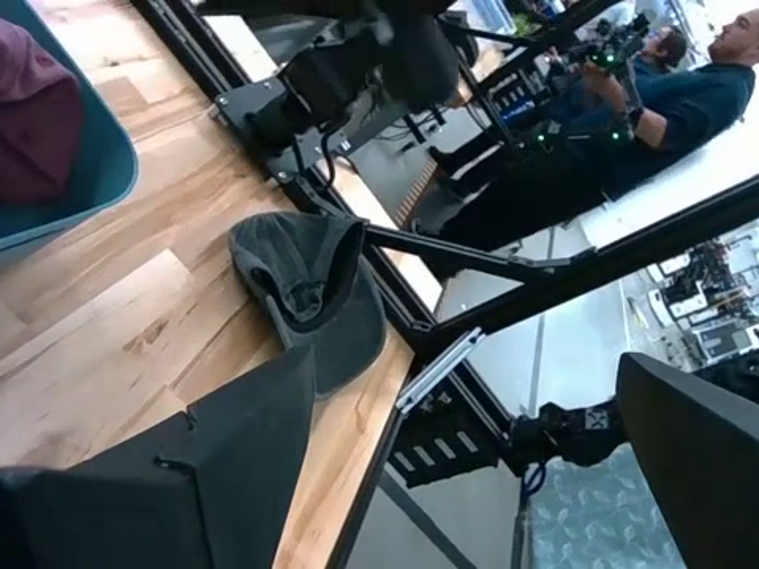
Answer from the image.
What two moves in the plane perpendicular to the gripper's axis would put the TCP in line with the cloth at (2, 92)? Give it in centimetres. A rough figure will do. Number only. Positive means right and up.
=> (-27, 6)
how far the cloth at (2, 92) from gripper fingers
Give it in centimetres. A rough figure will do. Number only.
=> 36
